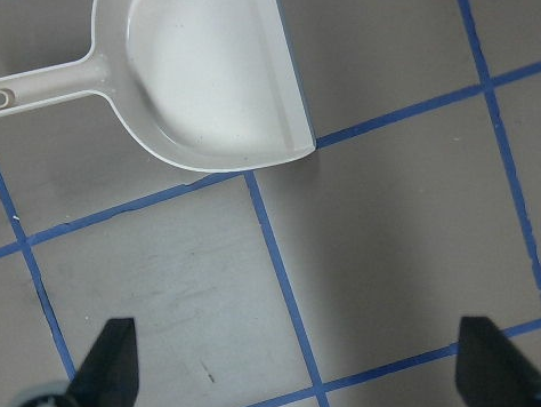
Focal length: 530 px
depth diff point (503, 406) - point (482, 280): -404 mm
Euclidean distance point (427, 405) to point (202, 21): 430 mm
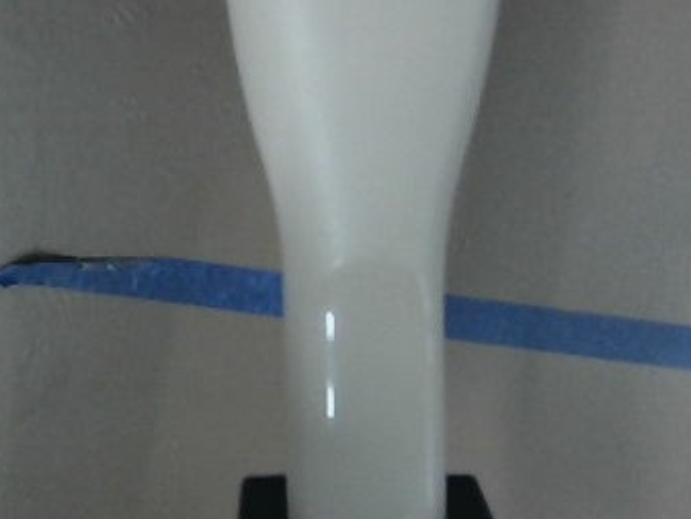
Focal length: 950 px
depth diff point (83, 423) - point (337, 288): 78 mm
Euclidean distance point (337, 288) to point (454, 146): 24 mm
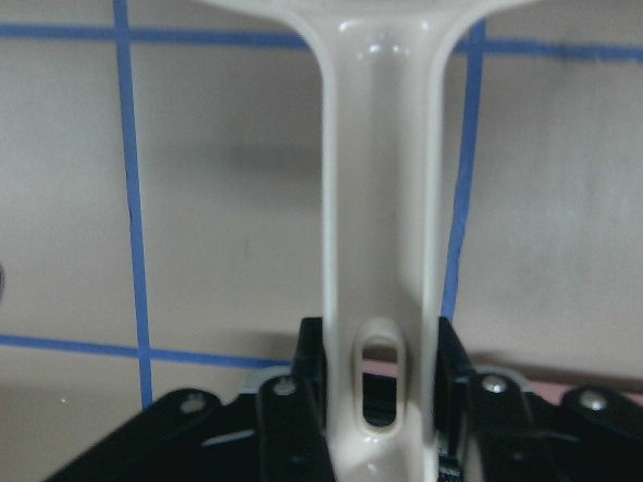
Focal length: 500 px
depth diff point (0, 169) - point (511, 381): 302 mm
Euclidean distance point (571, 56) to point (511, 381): 304 mm
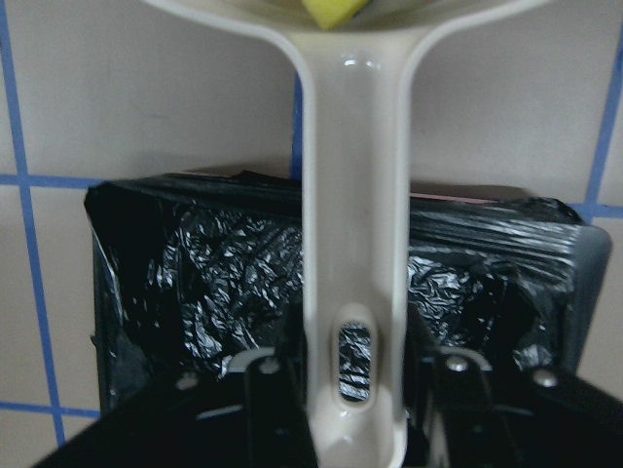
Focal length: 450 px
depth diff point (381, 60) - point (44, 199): -256 mm
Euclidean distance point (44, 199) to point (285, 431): 400 mm
